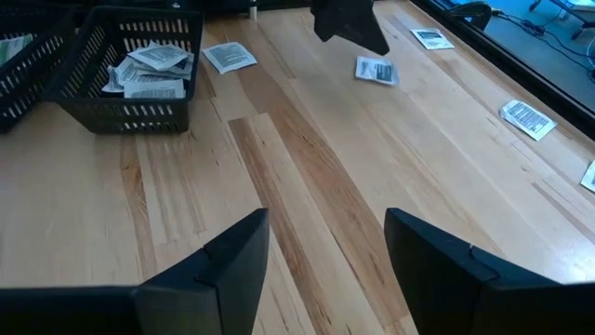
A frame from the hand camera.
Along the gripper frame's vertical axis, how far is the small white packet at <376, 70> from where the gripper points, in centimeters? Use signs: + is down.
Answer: -3.6
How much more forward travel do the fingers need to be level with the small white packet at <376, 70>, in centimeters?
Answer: 32.7
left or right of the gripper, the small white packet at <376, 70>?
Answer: right
